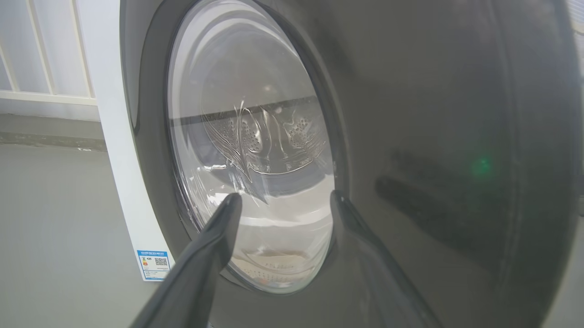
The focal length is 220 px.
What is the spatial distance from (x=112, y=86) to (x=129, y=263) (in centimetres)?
50.4

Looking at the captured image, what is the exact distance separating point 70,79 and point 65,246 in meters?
0.810

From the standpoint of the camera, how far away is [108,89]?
341mm

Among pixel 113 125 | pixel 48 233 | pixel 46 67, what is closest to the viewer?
pixel 113 125

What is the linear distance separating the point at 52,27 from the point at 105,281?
3.509 feet

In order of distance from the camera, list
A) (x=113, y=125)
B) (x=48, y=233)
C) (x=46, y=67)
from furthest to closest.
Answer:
(x=46, y=67) → (x=48, y=233) → (x=113, y=125)

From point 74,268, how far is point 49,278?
54mm

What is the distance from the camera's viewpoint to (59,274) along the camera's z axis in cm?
53.8

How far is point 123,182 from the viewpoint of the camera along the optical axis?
41.8 centimetres

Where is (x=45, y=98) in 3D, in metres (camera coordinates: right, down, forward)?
(-1.154, -0.281, 1.007)

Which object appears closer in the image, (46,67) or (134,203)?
(134,203)

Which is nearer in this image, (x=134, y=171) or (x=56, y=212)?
(x=134, y=171)

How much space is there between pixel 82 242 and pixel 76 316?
0.781 feet

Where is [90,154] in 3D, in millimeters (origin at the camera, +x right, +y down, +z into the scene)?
(-954, -15, 1048)

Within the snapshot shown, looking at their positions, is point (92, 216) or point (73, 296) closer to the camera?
point (73, 296)

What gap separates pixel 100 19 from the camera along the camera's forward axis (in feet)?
0.976

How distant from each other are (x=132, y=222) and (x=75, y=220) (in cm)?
44.0

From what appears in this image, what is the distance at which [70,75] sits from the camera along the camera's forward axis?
985mm

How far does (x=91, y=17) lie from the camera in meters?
0.295

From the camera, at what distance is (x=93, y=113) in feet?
3.716

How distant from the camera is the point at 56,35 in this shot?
35.45 inches

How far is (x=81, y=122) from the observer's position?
1.150 meters

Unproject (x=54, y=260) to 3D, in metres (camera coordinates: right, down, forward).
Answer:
(-0.631, 0.277, 0.569)
